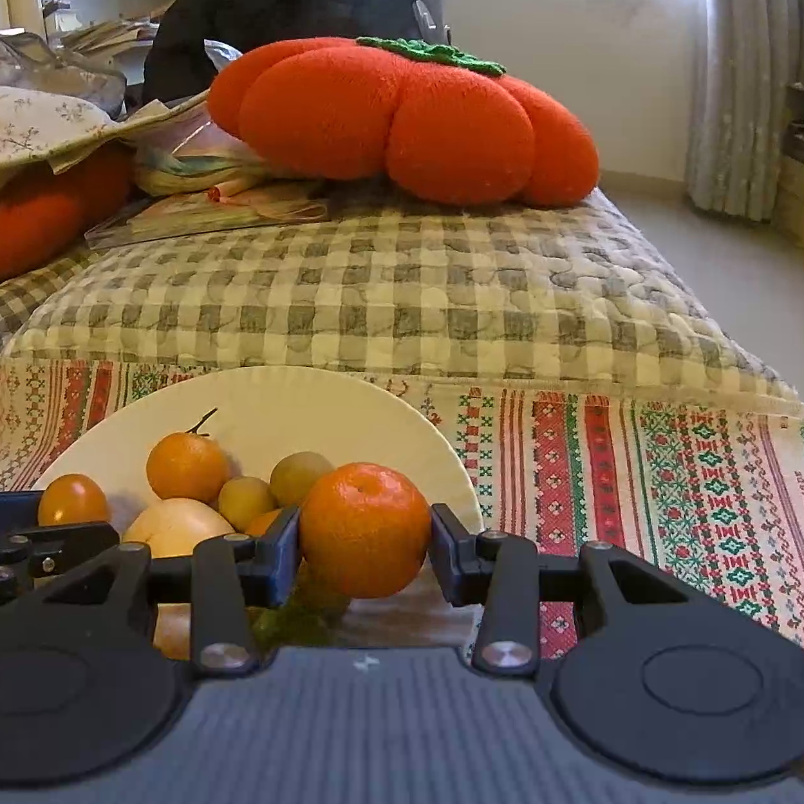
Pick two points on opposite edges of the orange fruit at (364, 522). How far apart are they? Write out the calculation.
True size ≈ 3.7 cm
Edges: (364, 463), (364, 597)
Apparent size = 597 - 463 = 134 px
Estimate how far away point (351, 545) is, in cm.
11.8
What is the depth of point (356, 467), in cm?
13.3
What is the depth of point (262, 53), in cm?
34.1
